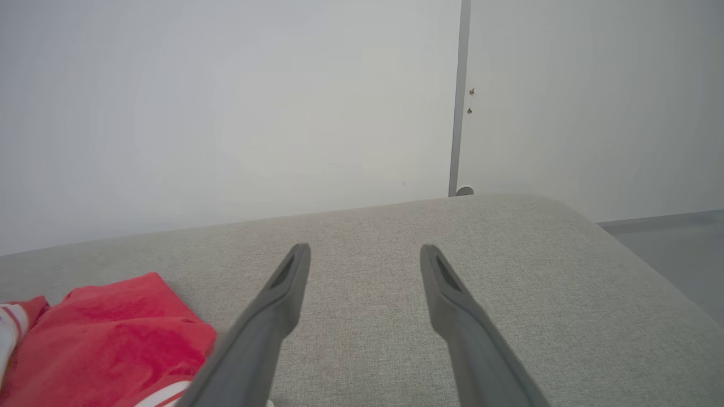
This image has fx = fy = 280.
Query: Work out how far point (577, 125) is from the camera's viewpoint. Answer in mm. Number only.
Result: 646
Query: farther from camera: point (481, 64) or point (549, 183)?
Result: point (549, 183)
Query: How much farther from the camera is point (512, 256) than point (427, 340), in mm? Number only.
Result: 79
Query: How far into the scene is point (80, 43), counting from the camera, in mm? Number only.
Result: 442
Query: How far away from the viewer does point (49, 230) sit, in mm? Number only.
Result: 598
